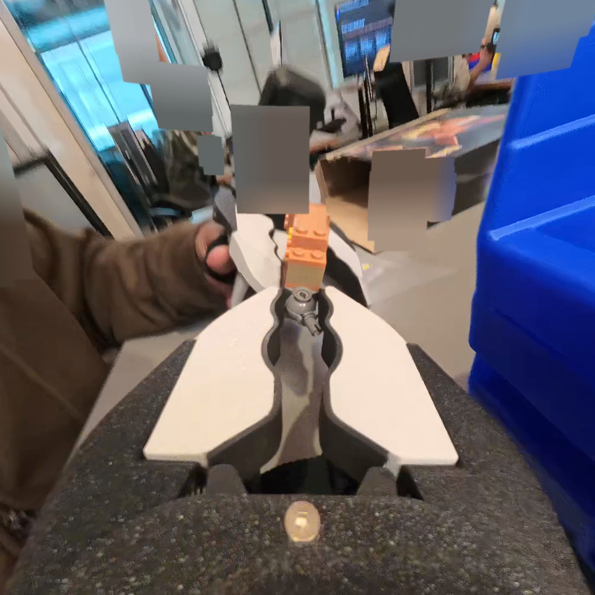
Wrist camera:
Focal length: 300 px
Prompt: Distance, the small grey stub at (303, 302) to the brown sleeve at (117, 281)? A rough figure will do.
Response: Approximately 297 millimetres.

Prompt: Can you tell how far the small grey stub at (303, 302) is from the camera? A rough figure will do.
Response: It's 131 millimetres away.

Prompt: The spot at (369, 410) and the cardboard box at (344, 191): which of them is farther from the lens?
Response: the cardboard box at (344, 191)

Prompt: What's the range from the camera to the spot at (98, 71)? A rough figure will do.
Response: Roughly 4364 millimetres from the viewpoint.

